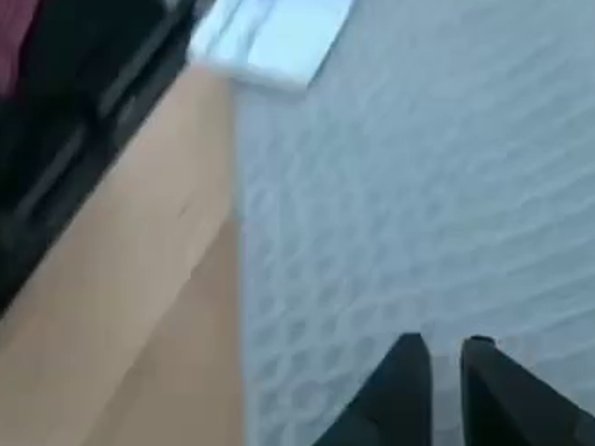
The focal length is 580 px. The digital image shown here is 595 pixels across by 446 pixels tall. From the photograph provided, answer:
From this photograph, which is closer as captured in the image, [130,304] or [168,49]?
[130,304]

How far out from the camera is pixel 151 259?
16.9cm

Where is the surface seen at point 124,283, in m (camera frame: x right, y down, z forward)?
(-0.046, 0.017, 0.168)

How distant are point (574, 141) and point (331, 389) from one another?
0.294 ft

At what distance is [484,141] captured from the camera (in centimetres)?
15.3

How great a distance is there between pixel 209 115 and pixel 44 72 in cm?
38.8

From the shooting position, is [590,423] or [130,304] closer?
[590,423]

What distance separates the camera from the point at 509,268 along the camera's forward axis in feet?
0.445

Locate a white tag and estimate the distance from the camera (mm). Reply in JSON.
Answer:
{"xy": [274, 9], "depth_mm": 166}

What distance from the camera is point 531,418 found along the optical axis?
0.220ft

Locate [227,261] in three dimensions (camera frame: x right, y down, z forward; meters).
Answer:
(-0.018, 0.011, 0.162)

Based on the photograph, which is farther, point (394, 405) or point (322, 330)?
point (322, 330)

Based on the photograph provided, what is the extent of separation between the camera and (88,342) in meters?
0.162

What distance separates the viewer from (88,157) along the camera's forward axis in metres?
0.193

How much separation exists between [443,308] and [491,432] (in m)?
0.062

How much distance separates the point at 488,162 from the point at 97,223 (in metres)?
0.112

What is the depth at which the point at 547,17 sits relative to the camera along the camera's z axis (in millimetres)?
166

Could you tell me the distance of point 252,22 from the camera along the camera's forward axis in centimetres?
16.5
